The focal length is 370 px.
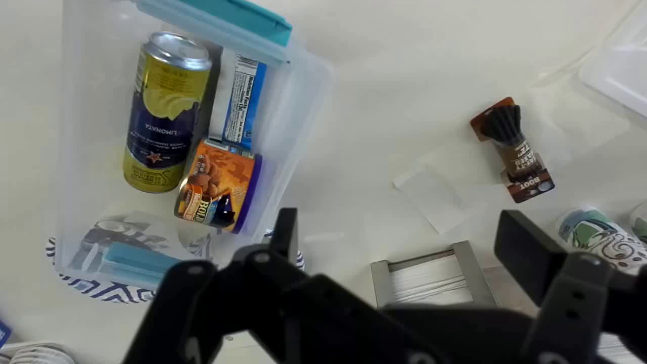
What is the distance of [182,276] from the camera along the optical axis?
4.07 inches

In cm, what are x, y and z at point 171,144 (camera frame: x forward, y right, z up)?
(33.8, -14.1, 3.5)

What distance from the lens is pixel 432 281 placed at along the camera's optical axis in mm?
515

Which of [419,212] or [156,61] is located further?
[419,212]

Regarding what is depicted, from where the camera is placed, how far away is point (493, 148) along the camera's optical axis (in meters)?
0.420

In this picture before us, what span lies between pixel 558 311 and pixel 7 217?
1.932 feet

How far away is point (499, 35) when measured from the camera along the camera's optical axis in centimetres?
34.8

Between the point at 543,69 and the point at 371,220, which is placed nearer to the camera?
the point at 543,69

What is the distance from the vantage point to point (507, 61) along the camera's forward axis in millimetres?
362

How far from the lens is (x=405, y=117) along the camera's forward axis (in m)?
0.394

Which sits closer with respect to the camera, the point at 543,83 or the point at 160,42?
the point at 160,42

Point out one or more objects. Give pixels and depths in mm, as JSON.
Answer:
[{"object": "purple cap", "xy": [250, 193], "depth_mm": 349}, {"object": "brown bootlace pack", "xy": [516, 152], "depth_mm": 390}, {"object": "lid", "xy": [625, 69], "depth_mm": 368}, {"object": "napkin holder", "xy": [468, 268], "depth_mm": 476}]

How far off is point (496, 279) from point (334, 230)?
0.249 m

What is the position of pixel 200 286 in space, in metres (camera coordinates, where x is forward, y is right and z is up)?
(0.100, -0.034, -0.028)

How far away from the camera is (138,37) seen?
33.6 cm

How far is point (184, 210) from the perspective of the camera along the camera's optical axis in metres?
0.341

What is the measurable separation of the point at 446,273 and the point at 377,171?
190 mm

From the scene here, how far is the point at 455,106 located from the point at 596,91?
0.143 metres
